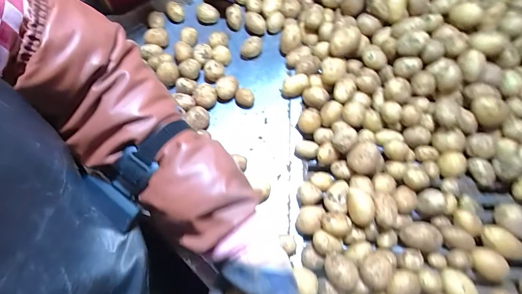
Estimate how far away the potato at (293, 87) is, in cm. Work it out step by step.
Opposite edges: (282, 85), (308, 85)
Real size: about 5.6 cm
Size in pixels = 308 - 282 = 26 px
Focal length: about 290 px
Distance = focal length * real size / size in pixels = 290 * 5.6 / 26 = 62.5 cm
